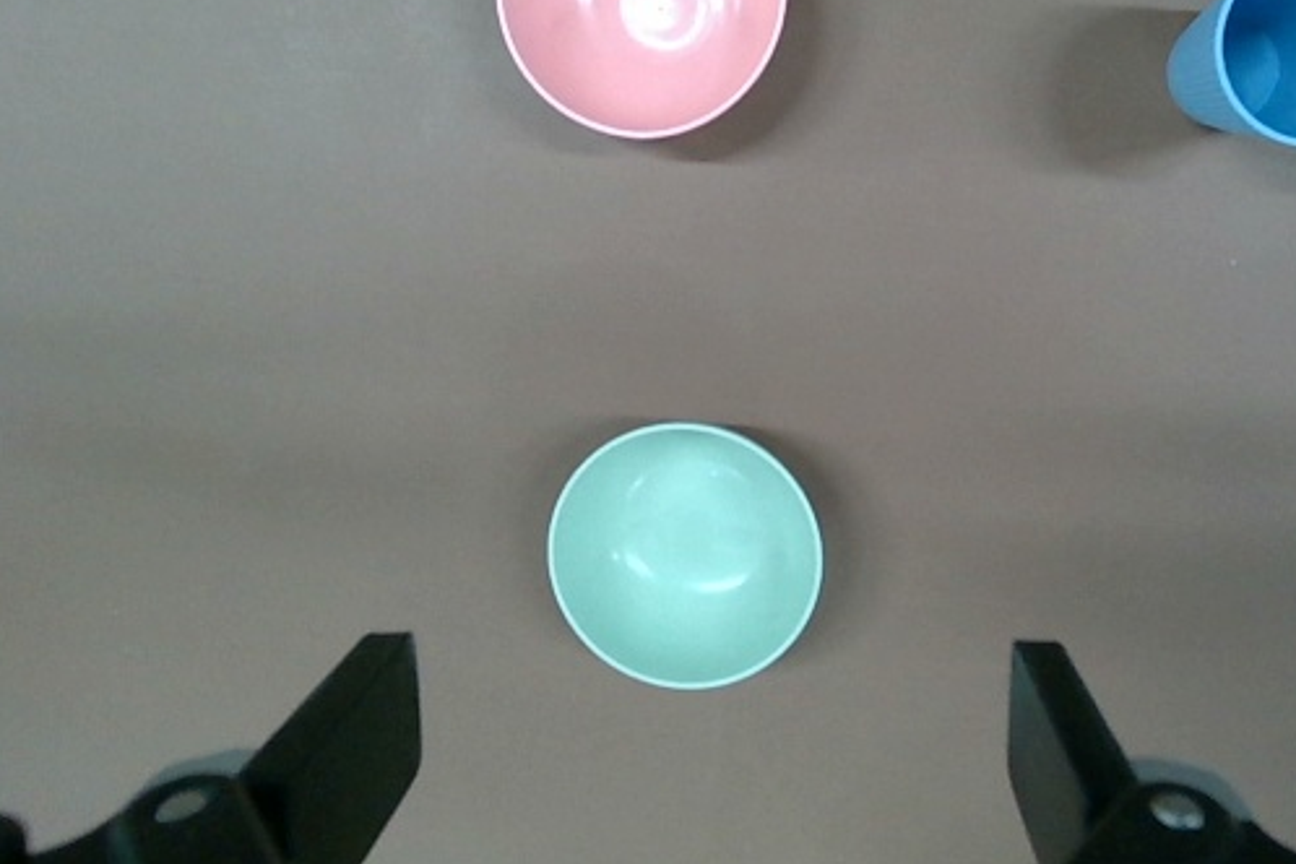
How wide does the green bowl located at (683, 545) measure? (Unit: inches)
5.4 in
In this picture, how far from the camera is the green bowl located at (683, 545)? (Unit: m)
0.541 m
